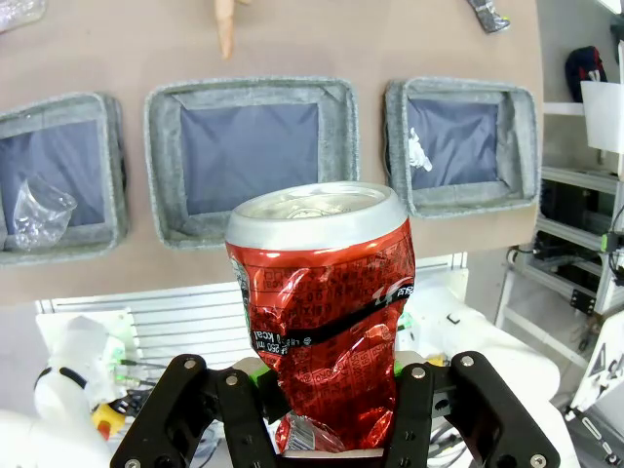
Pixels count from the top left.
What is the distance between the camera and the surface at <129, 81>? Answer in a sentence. The range from the camera to the surface at <129, 81> is 44.0 centimetres.
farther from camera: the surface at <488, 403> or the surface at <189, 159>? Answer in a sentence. Given the surface at <488, 403> and the surface at <189, 159>, the farther one from the lens is the surface at <189, 159>.
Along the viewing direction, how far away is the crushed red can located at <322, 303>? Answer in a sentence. The crushed red can located at <322, 303> lies at roughly 10.3 centimetres from the camera.
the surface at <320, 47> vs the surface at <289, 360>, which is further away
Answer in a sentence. Of the surface at <320, 47> and the surface at <289, 360>, the more distant from the viewpoint is the surface at <320, 47>.
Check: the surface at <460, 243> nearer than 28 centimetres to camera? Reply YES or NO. NO
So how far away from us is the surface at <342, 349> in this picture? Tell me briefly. The surface at <342, 349> is at a depth of 11.1 centimetres.
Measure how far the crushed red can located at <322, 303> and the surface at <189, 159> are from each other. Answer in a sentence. The segment joining the crushed red can located at <322, 303> and the surface at <189, 159> has a length of 45.2 centimetres.
